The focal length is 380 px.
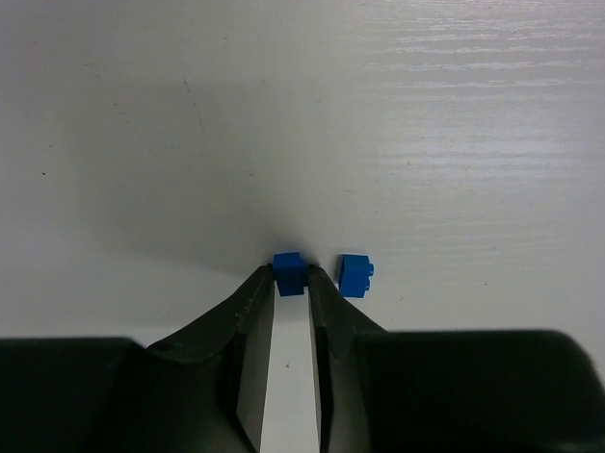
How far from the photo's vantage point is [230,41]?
0.325 ft

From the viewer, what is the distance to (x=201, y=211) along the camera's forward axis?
0.132m

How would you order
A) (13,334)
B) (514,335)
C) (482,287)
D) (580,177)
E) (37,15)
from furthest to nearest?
(13,334) > (482,287) > (580,177) > (37,15) > (514,335)

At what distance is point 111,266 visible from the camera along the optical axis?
0.149 meters

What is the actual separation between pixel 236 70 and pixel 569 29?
0.088 meters

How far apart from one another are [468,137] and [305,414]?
17.6 cm

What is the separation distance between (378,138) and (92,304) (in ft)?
0.449

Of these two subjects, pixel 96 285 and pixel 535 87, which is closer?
pixel 535 87

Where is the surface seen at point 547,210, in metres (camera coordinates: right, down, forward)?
(0.085, -0.006, 0.129)

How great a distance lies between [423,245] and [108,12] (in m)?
0.121

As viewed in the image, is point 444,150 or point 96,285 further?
point 96,285

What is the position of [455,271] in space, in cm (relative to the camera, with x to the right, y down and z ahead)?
(6.0, 1.8, 14.7)

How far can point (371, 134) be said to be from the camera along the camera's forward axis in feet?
0.373

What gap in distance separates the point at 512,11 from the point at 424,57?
23mm

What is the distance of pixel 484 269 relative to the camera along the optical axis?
0.479 feet

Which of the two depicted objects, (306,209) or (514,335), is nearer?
(514,335)

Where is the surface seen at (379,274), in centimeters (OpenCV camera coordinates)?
(3.0, 1.9, 14.8)

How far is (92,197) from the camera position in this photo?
12.9cm

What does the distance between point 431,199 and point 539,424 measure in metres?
0.104

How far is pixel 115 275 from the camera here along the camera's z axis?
15.2 centimetres

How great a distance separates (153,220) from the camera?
0.135 m

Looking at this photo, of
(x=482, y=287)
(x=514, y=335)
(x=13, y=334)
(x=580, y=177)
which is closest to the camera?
(x=514, y=335)

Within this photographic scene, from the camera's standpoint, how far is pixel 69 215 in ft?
0.440
